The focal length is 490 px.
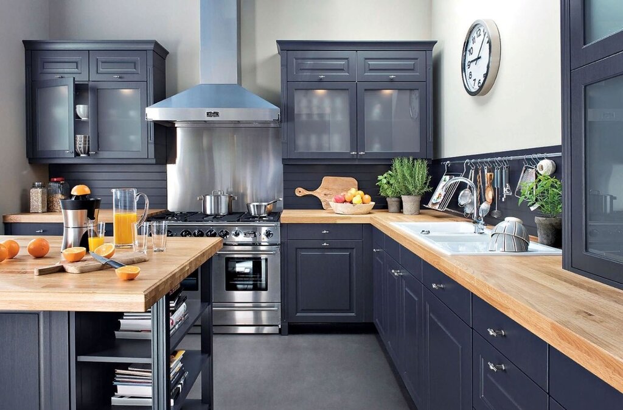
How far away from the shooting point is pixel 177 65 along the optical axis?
14.9 feet

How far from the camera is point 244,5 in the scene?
450 centimetres

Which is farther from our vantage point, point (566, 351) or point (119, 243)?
point (119, 243)

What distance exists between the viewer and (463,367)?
1.69m

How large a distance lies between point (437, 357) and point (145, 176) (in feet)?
11.2

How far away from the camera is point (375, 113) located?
4.10 metres

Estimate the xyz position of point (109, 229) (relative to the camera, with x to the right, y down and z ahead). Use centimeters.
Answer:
(-161, 20, 387)

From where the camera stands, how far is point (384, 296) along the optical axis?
330cm

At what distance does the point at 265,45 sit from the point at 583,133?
353cm

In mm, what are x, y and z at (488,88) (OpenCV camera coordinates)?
(1090, -720, 3002)

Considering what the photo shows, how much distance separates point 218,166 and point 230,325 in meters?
1.51

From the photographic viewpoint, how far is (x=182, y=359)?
2133mm

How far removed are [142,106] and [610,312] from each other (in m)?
3.89

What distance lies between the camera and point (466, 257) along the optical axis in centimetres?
184

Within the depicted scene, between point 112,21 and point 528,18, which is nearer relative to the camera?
point 528,18

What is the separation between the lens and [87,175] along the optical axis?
457 centimetres

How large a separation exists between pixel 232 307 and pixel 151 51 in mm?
2256

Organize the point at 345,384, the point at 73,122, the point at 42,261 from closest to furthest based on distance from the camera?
the point at 42,261 → the point at 345,384 → the point at 73,122

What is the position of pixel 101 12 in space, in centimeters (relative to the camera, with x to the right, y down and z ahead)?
(-196, -179, 454)

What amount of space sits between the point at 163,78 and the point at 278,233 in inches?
74.1

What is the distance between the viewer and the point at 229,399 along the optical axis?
2732 mm

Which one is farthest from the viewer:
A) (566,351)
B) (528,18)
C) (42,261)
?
(528,18)

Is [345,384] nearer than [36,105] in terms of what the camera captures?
Yes
